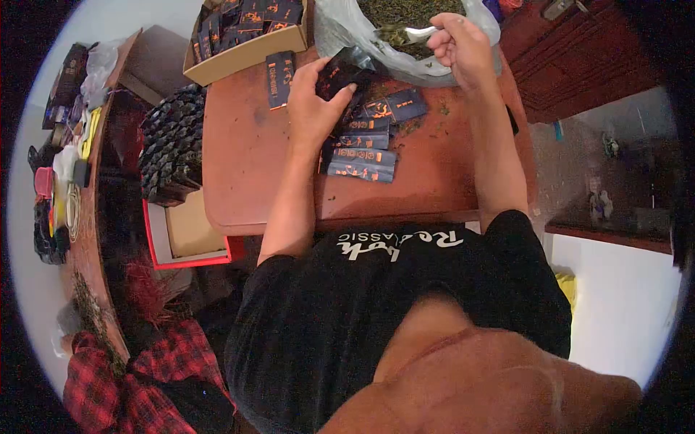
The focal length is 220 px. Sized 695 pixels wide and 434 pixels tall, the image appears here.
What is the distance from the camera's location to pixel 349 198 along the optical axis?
0.395m

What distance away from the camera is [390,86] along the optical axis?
372 millimetres

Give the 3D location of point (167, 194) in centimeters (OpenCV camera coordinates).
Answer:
(-53.3, -6.3, 49.1)

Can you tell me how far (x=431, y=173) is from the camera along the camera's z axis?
38.7 centimetres

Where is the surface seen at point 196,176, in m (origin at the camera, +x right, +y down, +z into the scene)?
(-0.400, -0.103, 0.480)

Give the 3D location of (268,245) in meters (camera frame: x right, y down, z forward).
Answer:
(-0.133, 0.049, 0.354)

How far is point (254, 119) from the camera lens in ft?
1.251

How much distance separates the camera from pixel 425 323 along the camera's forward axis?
0.554ft

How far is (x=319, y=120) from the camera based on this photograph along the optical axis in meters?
0.291

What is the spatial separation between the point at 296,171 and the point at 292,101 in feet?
0.347

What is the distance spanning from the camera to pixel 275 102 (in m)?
0.381

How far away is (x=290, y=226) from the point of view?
34.3cm

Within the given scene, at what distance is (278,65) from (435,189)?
399mm

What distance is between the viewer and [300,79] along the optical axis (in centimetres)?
27.0
